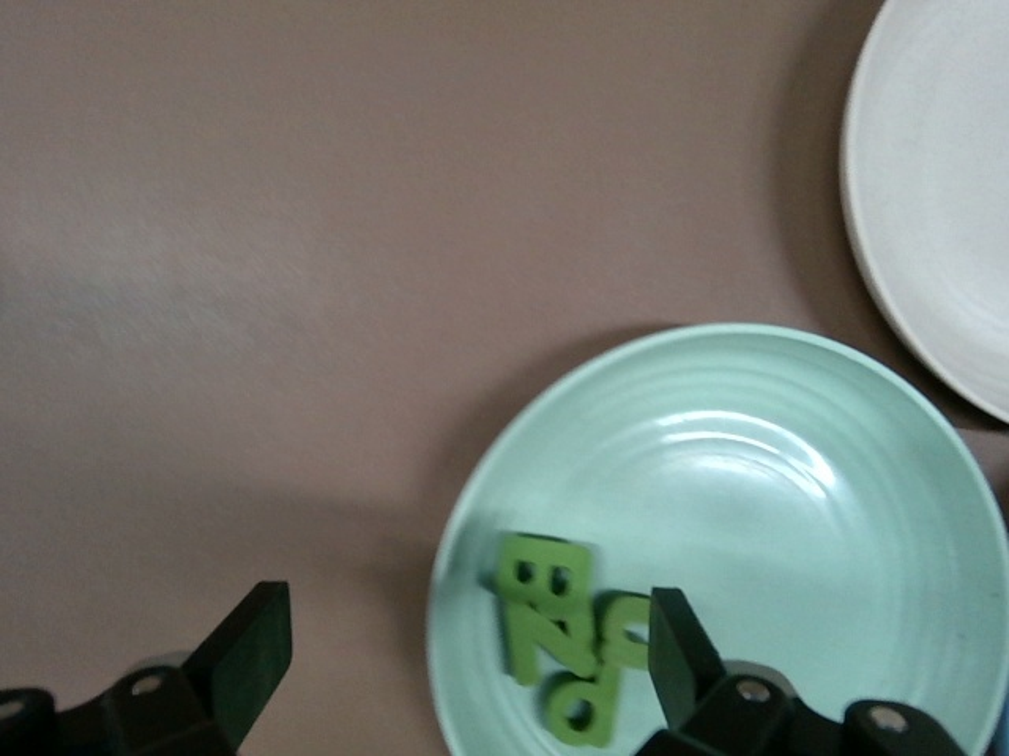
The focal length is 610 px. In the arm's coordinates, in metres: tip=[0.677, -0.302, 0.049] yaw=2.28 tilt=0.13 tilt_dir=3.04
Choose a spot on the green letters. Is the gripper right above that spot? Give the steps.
Green letters: pixel (555, 632)
Going straight down, the gripper lands at: (468, 575)
Offset right in the image ≈ 0.029 m
Offset up in the image ≈ -0.023 m
Image right, in the arm's axes = (cos(yaw), sin(yaw)) = (cos(2.28), sin(2.28)) = (-0.651, 0.759)
Image up, in the arm's axes = (-sin(yaw), cos(yaw)) = (-0.759, -0.651)
Move = offset right · image right + offset up · image up = 0.029 · (-0.651, 0.759) + (-0.023) · (-0.759, -0.651) = (-0.001, 0.037) m
Target = tip + move = (0.677, -0.302) + (-0.001, 0.037) = (0.676, -0.265) m
Distance to move = √((-0.001)² + 0.037²) = 0.037 m
Lined up (within 0.02 m)? 0.037 ≥ 0.02, so no
